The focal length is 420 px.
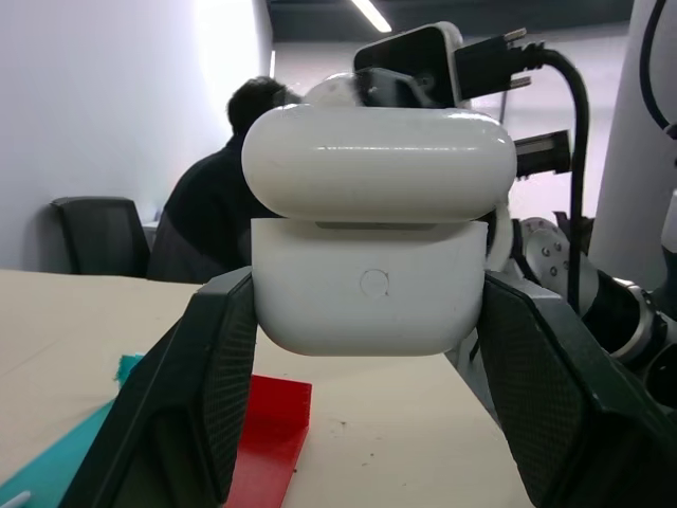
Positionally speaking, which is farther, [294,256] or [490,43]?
[490,43]

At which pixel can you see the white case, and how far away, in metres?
[374, 254], 0.088 metres

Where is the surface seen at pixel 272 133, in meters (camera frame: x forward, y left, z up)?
(0.078, 0.012, 0.023)

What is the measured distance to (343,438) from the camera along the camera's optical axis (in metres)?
0.33

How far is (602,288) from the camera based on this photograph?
0.26 metres

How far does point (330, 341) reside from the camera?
90mm

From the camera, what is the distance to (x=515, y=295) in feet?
0.26

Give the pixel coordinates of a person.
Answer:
[217, 201]

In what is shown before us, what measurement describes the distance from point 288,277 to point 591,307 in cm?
24.4

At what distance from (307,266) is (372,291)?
0.01 metres

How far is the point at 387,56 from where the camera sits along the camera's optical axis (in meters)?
0.19

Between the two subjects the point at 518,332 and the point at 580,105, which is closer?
the point at 518,332

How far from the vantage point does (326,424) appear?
34.3 cm

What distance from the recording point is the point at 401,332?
0.291 feet

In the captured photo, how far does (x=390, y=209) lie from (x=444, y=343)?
32mm

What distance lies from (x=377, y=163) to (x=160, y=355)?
49 millimetres

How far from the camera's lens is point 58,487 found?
237 mm

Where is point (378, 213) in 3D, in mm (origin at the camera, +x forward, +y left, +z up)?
(81, -8, 8)

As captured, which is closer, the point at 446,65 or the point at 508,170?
the point at 508,170
